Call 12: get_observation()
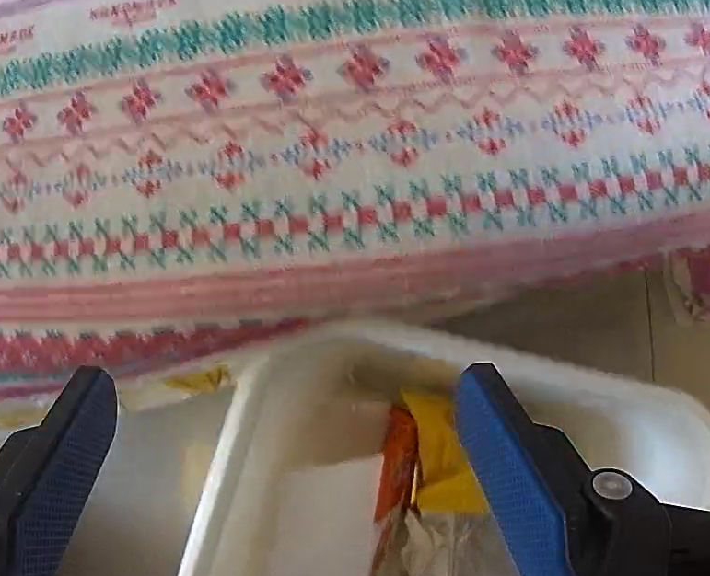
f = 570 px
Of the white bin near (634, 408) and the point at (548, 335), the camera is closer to the white bin near (634, 408).
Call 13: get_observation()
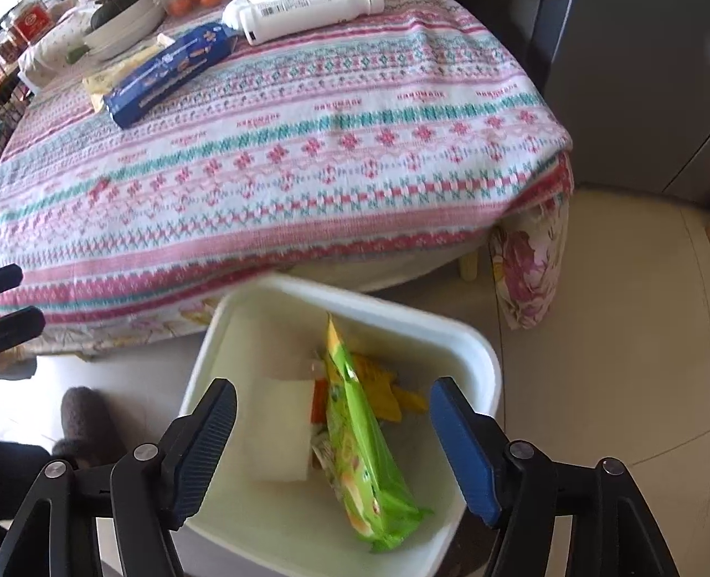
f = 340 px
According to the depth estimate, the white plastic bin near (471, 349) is 241 mm from the camera.
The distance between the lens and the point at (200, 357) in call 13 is 241 mm.
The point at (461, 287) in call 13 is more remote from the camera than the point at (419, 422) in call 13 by 164 mm.
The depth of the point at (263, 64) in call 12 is 193 mm.
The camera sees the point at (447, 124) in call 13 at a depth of 235 mm.
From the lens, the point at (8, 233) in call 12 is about 187 mm away.
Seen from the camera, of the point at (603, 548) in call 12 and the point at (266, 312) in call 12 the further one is the point at (266, 312) in call 12.
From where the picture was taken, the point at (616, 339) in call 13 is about 461 mm away.
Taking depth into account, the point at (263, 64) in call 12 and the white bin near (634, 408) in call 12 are 214 mm apart.
